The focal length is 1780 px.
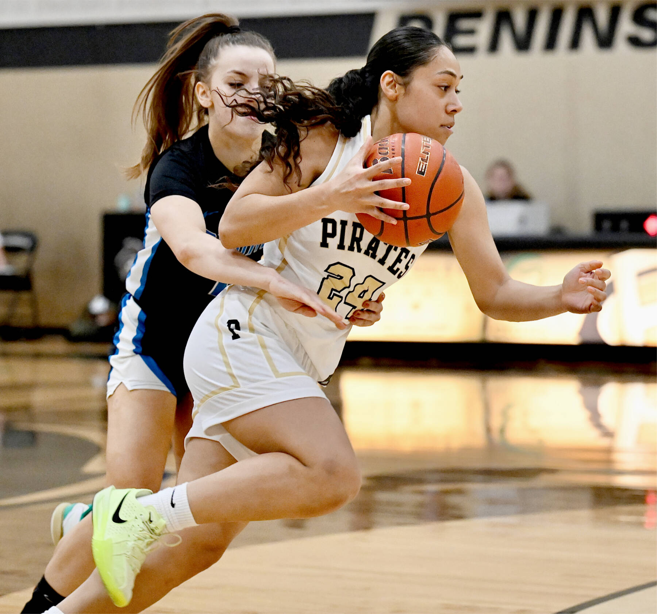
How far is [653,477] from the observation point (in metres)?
9.06

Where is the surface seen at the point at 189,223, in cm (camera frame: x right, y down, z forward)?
(-35, -21, 449)

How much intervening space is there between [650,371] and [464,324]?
1960mm

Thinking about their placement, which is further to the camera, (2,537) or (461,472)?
(461,472)

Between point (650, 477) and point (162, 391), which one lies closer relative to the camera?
point (162, 391)

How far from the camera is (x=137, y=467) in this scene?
474 centimetres

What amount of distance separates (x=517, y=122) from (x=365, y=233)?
19.5 metres

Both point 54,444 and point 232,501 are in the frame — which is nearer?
point 232,501

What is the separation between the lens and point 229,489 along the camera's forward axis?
392 cm

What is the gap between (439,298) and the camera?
1770 centimetres

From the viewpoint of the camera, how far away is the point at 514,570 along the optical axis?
250 inches

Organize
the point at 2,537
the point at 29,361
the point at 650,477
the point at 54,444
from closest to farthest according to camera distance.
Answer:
the point at 2,537
the point at 650,477
the point at 54,444
the point at 29,361

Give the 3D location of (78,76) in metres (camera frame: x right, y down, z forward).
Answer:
(-3.64, -3.35, 25.87)

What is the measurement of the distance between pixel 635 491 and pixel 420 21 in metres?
15.4

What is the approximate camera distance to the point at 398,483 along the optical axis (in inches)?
355

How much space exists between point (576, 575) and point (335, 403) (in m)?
7.50

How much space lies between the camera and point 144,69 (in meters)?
25.4

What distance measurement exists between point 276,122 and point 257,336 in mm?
500

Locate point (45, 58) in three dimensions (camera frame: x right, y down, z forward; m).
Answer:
(-4.14, -3.63, 26.00)

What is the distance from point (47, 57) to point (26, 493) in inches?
714

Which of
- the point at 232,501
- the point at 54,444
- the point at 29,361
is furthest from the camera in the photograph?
the point at 29,361

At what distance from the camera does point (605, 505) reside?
26.5ft

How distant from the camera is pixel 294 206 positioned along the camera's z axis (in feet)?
12.5
